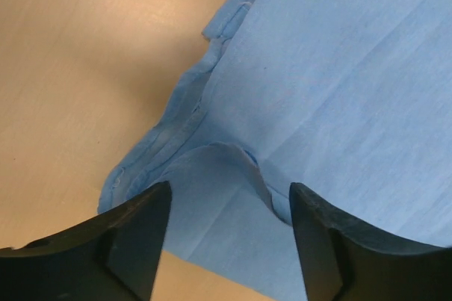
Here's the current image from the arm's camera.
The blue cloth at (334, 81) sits 0.09 m from the gripper's fingertips.
